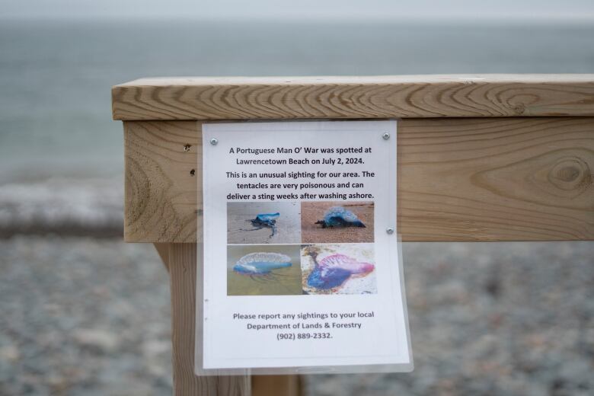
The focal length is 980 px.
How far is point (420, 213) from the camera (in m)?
1.137
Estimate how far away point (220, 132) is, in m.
1.114
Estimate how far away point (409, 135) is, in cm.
112.1
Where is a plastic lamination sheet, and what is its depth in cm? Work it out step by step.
Pixel: (300, 250)
Edge pixels: (298, 122), (302, 372)
Apparent span = √((302 - 298)² + (372 - 122)²) = 250 px
Physical span ≈ 28.5 cm
Distance = focal length · physical span / apparent span = 980 · 28.5 / 250 = 111.7 cm
